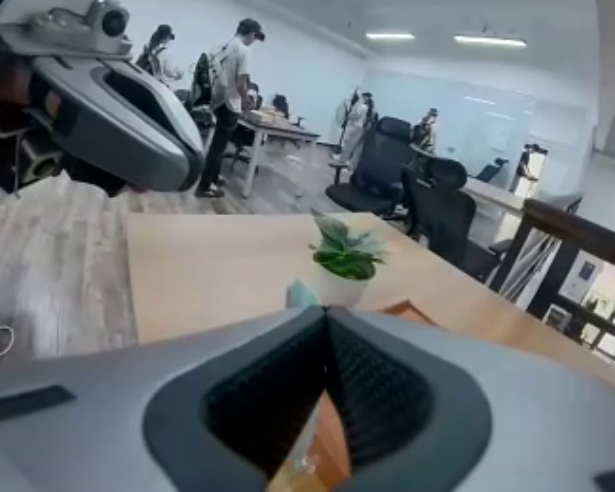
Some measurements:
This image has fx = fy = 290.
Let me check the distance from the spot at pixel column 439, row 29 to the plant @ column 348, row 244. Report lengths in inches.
239.8 in

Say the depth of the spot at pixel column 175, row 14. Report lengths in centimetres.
349.2 cm

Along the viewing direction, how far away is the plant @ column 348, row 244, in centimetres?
48.7 cm

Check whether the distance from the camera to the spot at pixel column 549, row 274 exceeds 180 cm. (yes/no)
No

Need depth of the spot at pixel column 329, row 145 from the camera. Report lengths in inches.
239.1 in

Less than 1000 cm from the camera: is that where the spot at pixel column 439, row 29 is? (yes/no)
Yes

